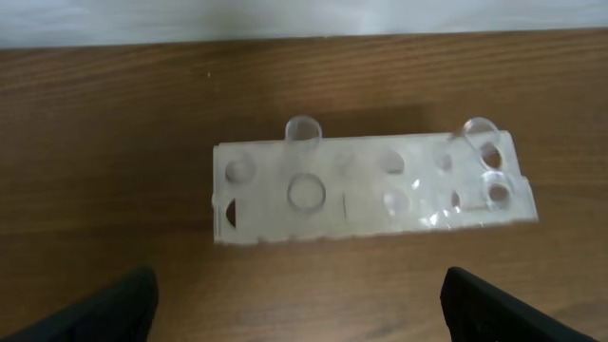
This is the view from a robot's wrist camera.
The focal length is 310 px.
The rack seen at (370, 205), as compared with the end tube, is found further to the left in the image.
Vertical direction in the photo, the rack seen at (370, 205) to the end tube: up.
